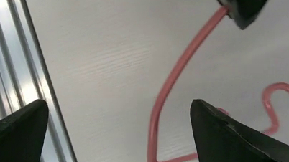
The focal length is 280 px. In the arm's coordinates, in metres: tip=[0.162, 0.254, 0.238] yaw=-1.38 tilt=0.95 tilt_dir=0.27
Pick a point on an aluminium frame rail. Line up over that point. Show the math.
Aluminium frame rail: at (18, 71)
Spot straight below the gripper: (137, 93)
Error right in the picture ≈ -0.166 m
Error up in the picture ≈ 0.029 m
Picture right, in the arm's axes = (cos(yaw), sin(yaw)) = (cos(-1.38), sin(-1.38)) = (0.190, -0.982)
Picture up, in the arm's axes = (-sin(yaw), cos(yaw)) = (0.982, 0.190)
Move = error right · picture right + error up · picture up = -0.166 · (0.190, -0.982) + 0.029 · (0.982, 0.190) = (-0.003, 0.169) m
New position = tip + move = (0.162, 0.254) + (-0.003, 0.169) = (0.159, 0.423) m
Distance to move = √((-0.003)² + 0.169²) = 0.169 m
Lined up before the move (within 0.02 m)? 0.169 ≥ 0.02, so no
